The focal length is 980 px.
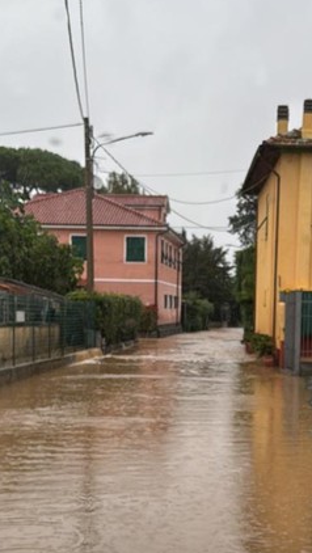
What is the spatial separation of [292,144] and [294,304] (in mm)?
4356

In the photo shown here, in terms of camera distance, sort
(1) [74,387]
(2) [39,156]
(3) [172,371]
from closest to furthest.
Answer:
(1) [74,387], (3) [172,371], (2) [39,156]

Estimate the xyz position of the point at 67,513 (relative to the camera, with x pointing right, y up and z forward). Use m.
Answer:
(-0.69, -1.82, 7.42)

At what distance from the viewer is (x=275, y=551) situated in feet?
20.7

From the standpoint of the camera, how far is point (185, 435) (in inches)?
477

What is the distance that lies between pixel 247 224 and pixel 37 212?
1957 cm

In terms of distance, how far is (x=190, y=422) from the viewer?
13.6 metres

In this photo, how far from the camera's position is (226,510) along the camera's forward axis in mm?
7563

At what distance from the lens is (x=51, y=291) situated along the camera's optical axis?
32.0 m

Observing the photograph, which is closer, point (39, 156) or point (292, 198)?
point (292, 198)

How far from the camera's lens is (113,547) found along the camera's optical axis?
249 inches

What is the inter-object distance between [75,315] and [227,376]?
9.05m

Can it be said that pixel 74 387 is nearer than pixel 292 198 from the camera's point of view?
Yes

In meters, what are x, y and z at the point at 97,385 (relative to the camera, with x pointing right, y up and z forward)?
(-1.20, -2.25, 20.09)

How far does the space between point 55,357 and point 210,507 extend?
62.7 feet

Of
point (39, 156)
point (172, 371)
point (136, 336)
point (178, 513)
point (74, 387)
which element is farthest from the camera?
point (39, 156)

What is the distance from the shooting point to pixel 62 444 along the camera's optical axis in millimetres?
11282

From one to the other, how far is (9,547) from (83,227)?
45251mm

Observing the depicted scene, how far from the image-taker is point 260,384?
20857 millimetres

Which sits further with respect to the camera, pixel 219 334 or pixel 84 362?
pixel 219 334

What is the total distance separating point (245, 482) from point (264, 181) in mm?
23892

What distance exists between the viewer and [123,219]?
53409 millimetres

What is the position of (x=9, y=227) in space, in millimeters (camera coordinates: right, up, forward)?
(-4585, 1508, 31426)
